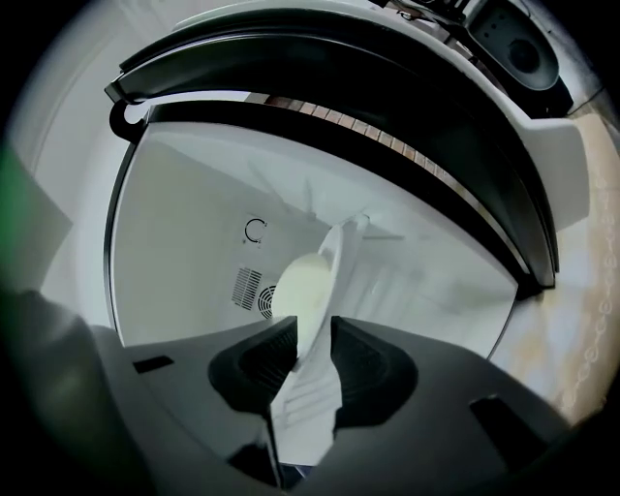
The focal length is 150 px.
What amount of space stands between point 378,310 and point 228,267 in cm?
31.4

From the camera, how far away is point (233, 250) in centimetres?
27.1

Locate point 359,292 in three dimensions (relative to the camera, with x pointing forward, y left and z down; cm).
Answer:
(26.1, -9.0, 8.4)

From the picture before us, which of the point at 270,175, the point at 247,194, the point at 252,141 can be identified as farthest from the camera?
the point at 247,194

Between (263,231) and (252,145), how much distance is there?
8.30 inches

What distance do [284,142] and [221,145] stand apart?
43 mm

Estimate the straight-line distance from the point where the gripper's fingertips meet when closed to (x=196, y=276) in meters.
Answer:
0.301

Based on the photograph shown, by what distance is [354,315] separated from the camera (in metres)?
0.264

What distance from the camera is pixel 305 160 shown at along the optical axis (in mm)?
70

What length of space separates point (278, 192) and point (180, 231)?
0.299 metres

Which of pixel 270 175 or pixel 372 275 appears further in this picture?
pixel 372 275

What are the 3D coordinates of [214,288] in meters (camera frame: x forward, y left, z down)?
(0.275, 0.210, 0.088)

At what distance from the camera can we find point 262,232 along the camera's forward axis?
26.8cm

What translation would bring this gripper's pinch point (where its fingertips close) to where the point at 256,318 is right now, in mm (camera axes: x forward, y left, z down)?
(170, 109, 94)

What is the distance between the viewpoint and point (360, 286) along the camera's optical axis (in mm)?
260

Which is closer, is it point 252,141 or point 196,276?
point 252,141

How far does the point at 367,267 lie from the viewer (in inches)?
10.10

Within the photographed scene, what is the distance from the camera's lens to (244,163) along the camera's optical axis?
85 mm

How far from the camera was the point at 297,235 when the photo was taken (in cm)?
26.8

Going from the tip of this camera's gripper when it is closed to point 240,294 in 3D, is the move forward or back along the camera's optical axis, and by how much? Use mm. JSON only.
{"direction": "forward", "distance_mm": 170}

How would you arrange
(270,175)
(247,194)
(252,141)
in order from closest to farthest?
(252,141)
(270,175)
(247,194)

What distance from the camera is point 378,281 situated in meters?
0.258

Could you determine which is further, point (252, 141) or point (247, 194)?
point (247, 194)

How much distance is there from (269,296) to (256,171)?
23.4cm

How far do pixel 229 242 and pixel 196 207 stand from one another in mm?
113

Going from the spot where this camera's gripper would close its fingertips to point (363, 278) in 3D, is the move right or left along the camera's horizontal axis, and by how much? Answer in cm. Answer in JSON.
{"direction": "right", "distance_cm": 10.3}

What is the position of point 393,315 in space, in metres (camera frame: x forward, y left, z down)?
(0.262, -0.168, 0.139)
